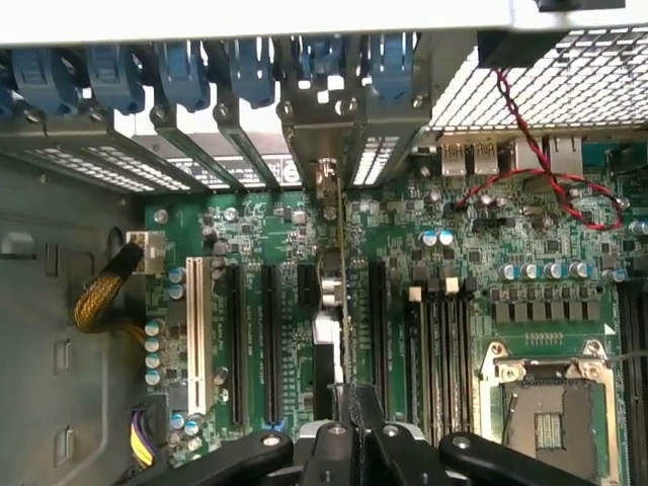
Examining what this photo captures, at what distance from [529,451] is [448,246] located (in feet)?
0.411

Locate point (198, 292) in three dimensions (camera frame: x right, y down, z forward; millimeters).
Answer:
(-69, 25, 222)

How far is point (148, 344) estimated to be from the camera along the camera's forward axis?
0.224 m

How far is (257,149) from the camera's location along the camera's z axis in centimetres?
15.8

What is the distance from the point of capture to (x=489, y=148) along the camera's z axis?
0.714ft

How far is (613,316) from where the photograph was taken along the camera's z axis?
0.229 meters

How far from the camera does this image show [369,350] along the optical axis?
0.757 ft

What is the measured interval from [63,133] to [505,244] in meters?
0.220

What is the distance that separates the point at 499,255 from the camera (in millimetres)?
232

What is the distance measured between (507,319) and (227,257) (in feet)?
0.543

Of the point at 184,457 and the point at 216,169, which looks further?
the point at 184,457

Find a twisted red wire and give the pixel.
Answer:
(537, 152)

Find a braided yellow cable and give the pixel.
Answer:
(102, 294)

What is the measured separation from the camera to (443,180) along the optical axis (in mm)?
233

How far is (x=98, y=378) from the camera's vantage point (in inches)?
7.81

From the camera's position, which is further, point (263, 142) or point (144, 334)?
point (144, 334)

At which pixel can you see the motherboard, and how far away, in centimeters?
[486, 254], 23.2 centimeters

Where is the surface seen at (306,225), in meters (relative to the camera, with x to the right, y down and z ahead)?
(-0.010, -0.013, 0.235)

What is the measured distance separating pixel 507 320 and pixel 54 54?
23.5 cm

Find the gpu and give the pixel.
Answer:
(341, 305)

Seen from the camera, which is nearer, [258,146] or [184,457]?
[258,146]
